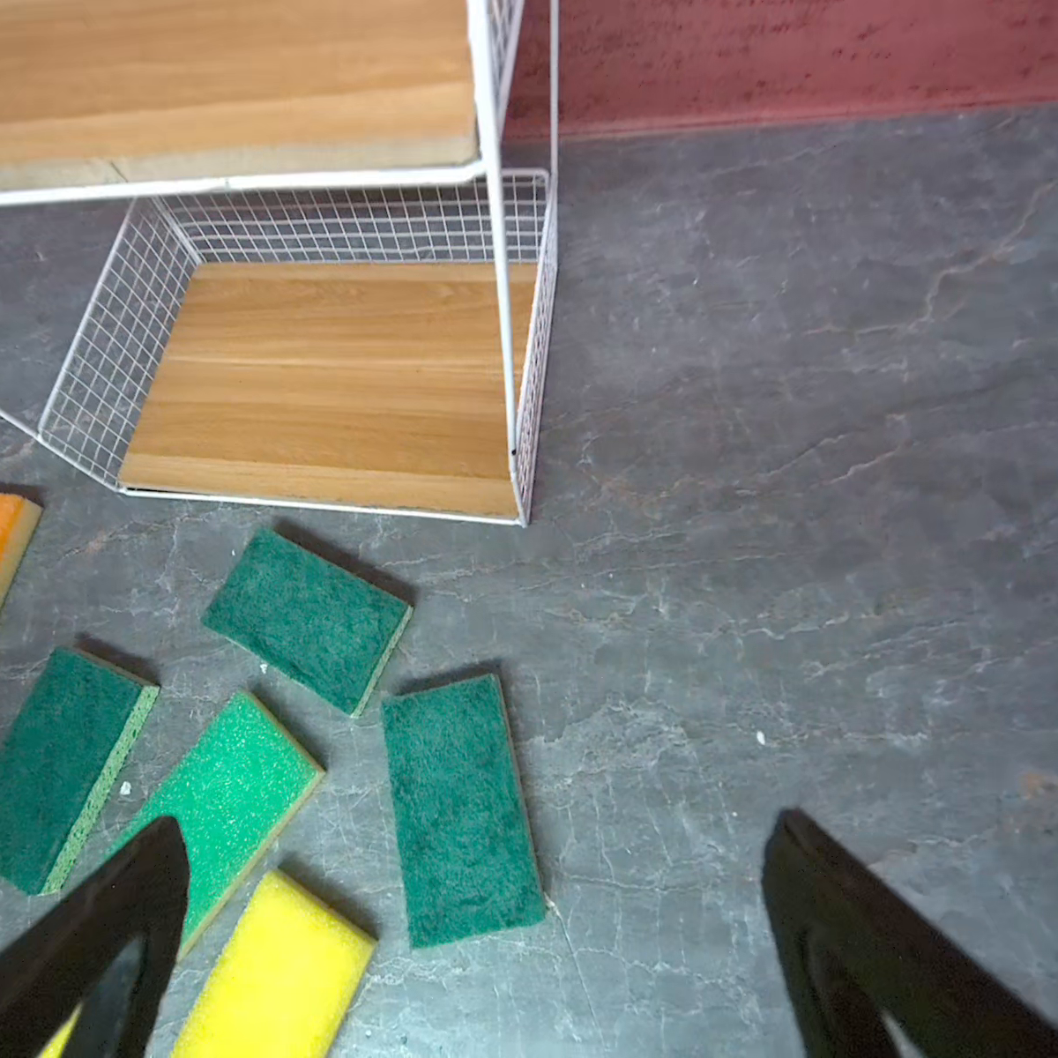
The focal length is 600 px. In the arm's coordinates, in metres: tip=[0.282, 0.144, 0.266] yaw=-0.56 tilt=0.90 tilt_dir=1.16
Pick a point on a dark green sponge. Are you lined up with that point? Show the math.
Dark green sponge: at (293, 607)
Going straight down, the gripper lands at: (547, 813)
Gap right in the picture ≈ -0.147 m
Gap up in the picture ≈ 0.108 m
Picture right, in the arm's axes = (cos(yaw), sin(yaw)) = (cos(-0.56), sin(-0.56)) = (0.847, -0.531)
Picture up, in the arm's axes = (-sin(yaw), cos(yaw)) = (0.531, 0.847)
Move = gap right × picture right + gap up × picture up = -0.147 × (0.847, -0.531) + 0.108 × (0.531, 0.847) = (-0.067, 0.170) m
New position = tip + move = (0.282, 0.144) + (-0.067, 0.170) = (0.215, 0.314) m
Length of the move = √((-0.067)² + 0.170²) = 0.183 m
Lined up (within 0.02 m)? 0.183 ≥ 0.02, so no
